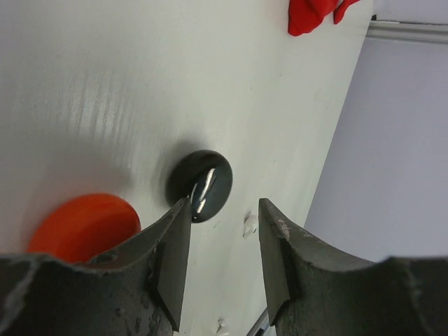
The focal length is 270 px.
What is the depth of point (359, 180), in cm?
70.2
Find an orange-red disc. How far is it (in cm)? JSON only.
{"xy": [92, 223], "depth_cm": 10.5}
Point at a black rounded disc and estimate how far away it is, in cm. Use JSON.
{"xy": [201, 178], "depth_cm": 15.8}
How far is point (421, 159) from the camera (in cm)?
63.4
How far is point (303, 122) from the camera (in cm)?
39.5
